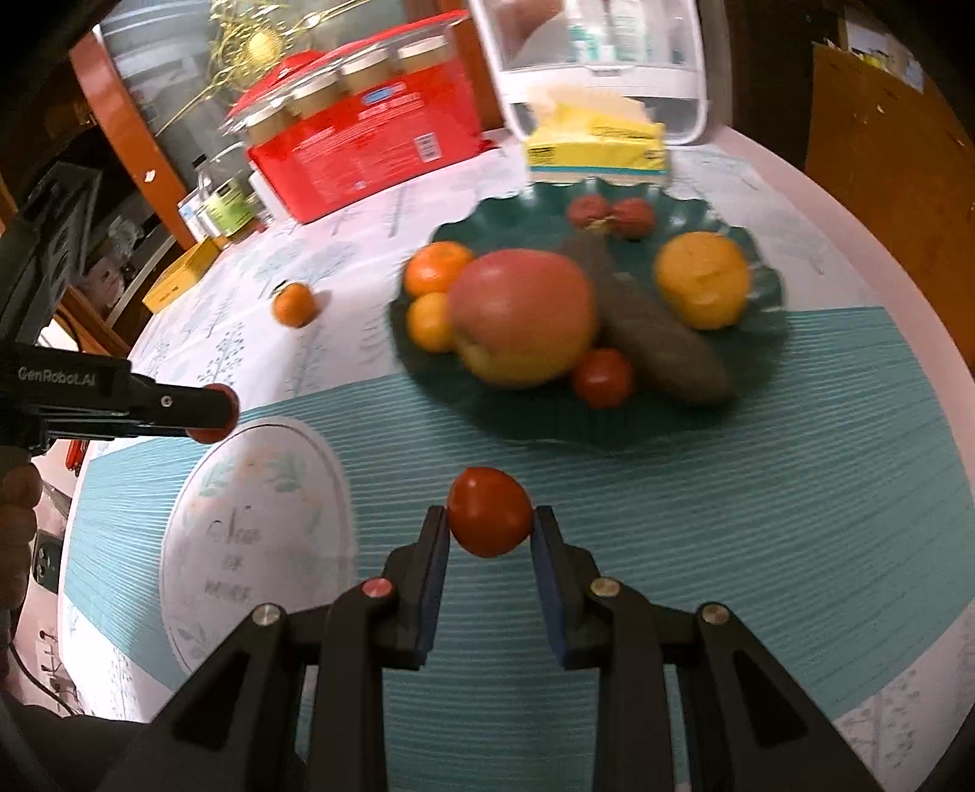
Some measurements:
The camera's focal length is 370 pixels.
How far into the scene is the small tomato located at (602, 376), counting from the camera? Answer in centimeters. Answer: It's 15.4 cm away.
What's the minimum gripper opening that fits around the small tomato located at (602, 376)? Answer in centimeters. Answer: About 2.6 cm across.
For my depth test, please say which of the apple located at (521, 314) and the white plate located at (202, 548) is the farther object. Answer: The white plate is the more distant one.
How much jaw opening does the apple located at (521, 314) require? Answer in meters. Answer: Looks like 0.066 m.
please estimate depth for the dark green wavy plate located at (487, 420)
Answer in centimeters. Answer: Depth: 15.7 cm.
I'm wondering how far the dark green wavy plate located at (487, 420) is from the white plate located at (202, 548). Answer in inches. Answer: The distance is about 8.7 in.
